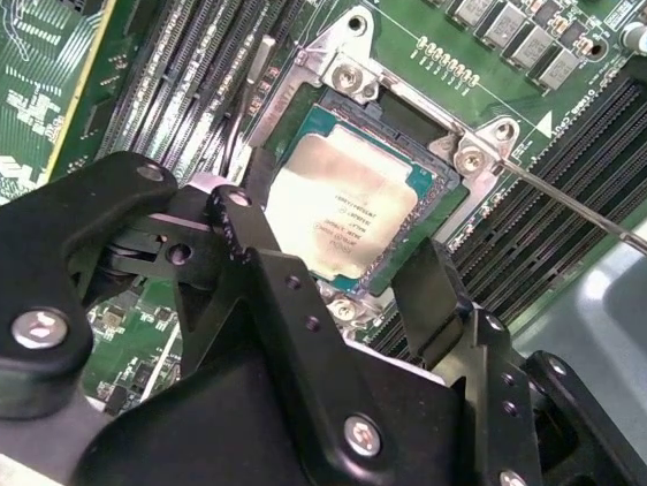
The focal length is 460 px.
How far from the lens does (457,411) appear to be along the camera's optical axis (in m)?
0.087

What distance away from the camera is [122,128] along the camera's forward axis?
0.140m

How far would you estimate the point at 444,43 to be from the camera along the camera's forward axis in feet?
0.430

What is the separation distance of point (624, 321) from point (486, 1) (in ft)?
0.368

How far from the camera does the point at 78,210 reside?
0.081m

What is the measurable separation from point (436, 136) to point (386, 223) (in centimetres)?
3.2

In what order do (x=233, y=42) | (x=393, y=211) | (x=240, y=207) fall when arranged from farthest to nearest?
(x=393, y=211), (x=233, y=42), (x=240, y=207)

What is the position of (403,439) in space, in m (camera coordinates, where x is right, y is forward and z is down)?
(0.013, 0.074, 0.032)

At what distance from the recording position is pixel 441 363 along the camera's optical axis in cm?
11.2

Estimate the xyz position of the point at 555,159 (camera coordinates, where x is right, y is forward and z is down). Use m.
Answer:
(0.075, 0.148, -0.027)

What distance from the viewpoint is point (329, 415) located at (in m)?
0.062

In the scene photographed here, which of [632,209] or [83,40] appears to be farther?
[632,209]

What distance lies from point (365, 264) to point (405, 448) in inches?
3.64

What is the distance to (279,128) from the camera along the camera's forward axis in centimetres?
14.2

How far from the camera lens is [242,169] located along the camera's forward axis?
0.488 ft

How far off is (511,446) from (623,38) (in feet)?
0.394

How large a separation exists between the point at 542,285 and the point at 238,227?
0.125 m

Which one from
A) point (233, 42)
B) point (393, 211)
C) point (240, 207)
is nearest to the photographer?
point (240, 207)

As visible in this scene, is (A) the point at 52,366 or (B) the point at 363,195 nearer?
(A) the point at 52,366

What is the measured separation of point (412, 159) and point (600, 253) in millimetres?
82

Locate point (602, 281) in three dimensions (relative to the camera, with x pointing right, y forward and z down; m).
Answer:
(0.102, 0.168, 0.014)

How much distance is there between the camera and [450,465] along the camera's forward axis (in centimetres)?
7.5

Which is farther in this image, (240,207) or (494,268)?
(494,268)
